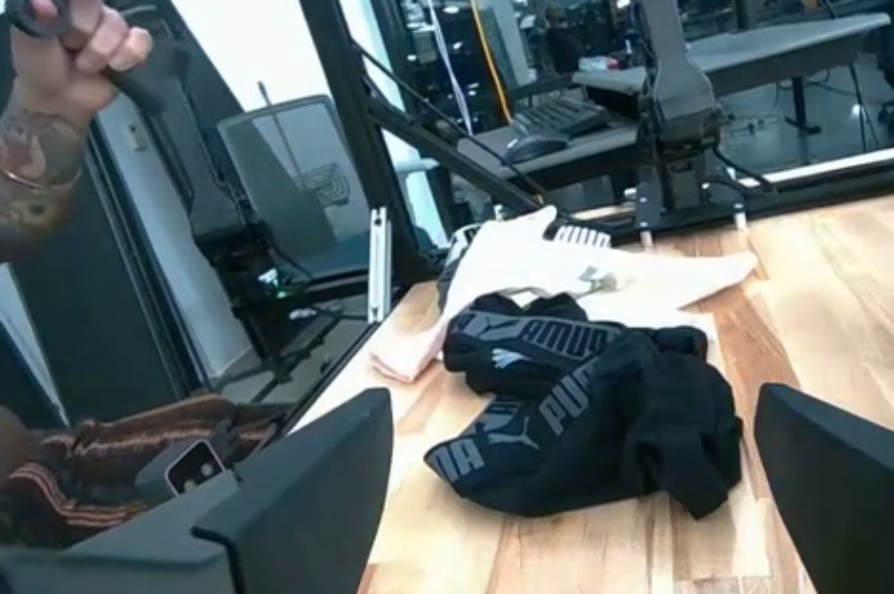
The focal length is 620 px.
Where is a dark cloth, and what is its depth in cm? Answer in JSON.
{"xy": [610, 425], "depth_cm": 34.5}
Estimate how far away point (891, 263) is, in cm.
52.2
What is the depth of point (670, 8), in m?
0.645
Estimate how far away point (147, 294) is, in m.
2.010
